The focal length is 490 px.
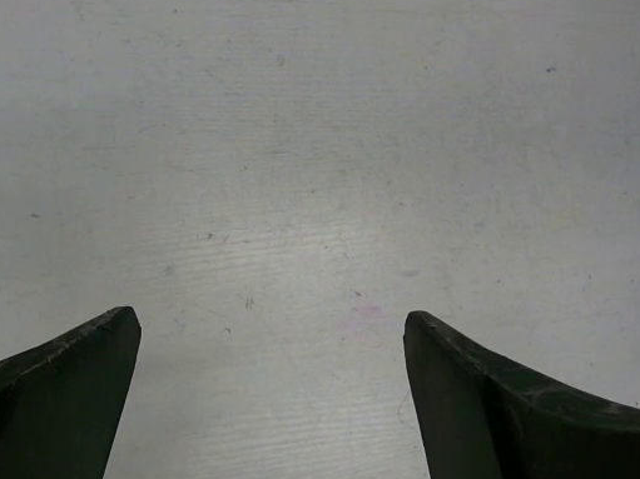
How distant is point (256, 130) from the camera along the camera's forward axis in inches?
11.69

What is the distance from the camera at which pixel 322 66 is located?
31.6 cm

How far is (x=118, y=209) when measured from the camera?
10.55 inches

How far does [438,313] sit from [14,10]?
30.5cm

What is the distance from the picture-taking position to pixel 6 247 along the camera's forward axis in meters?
0.250

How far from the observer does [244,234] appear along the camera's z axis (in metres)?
0.285

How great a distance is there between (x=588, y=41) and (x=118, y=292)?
368 mm

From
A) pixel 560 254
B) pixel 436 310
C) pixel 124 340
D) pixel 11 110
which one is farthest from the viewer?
pixel 560 254

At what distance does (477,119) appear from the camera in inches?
13.38

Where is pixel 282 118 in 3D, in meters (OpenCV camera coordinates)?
(-0.023, -0.074, 0.303)

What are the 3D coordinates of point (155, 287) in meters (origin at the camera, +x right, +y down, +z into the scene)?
(-0.091, 0.026, 0.267)

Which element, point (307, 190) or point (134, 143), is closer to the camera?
point (134, 143)

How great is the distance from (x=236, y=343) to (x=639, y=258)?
0.287 metres

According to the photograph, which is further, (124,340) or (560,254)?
(560,254)

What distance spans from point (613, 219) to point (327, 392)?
23.6 cm

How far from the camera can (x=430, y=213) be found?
319 millimetres

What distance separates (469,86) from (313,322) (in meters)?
0.191

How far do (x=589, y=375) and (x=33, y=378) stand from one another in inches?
13.51

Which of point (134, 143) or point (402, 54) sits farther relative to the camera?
point (402, 54)

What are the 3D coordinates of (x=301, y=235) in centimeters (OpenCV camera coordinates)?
(-1.2, -0.2, 29.4)

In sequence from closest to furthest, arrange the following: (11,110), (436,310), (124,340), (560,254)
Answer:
(124,340)
(11,110)
(436,310)
(560,254)

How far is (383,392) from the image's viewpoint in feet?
0.959

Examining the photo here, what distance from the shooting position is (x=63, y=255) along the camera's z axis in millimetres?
256
